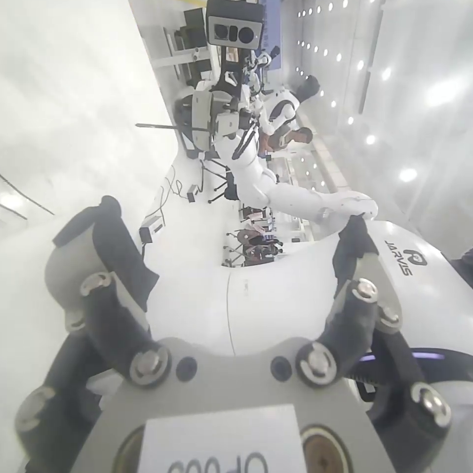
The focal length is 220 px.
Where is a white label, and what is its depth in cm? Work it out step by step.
Pixel: (259, 441)
Opposite edges: (143, 439), (300, 439)
Size in the image = 300 − 143 = 157 px
Physical size ≈ 3.4 cm
Distance from the camera = focal length × physical size ÷ size in the image = 220 × 3.4 ÷ 157 = 4.8 cm
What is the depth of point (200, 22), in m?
2.515
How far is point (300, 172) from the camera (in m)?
5.733
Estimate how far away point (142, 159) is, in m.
0.577
